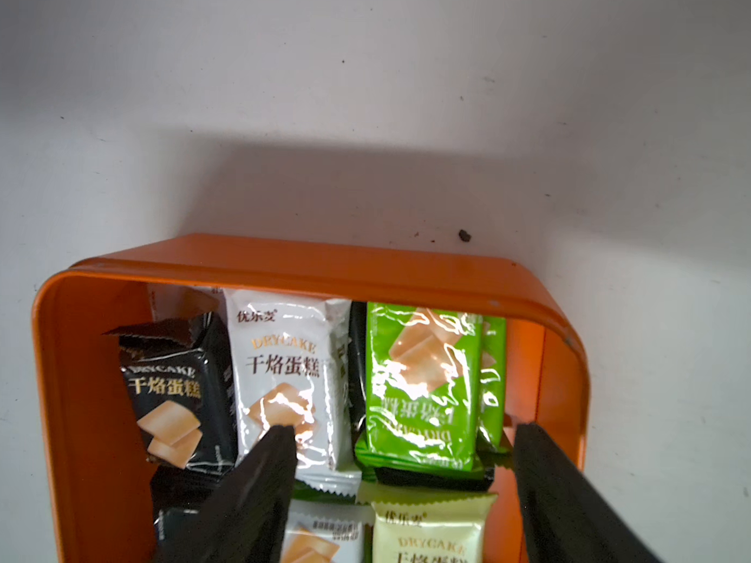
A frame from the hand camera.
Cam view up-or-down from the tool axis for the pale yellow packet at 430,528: Down.
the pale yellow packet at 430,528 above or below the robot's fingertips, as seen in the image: Below.
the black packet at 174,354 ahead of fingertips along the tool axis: 0.04 m.
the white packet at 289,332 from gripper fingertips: 0.06 m.
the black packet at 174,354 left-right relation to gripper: Left.
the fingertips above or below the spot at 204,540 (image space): Above.
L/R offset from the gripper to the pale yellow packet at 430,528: Right: 0.01 m.
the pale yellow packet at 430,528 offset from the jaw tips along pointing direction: 0.02 m.
